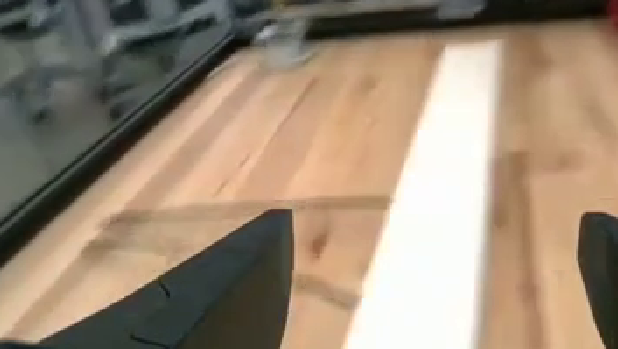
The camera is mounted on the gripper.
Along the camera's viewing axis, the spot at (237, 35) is 78 centimetres out.
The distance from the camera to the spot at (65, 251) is 45 centimetres.
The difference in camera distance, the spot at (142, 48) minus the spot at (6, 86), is -85 centimetres.
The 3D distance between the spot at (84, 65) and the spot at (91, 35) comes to 91 centimetres.
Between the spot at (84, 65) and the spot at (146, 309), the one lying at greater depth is the spot at (84, 65).
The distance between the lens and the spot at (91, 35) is 239 centimetres.
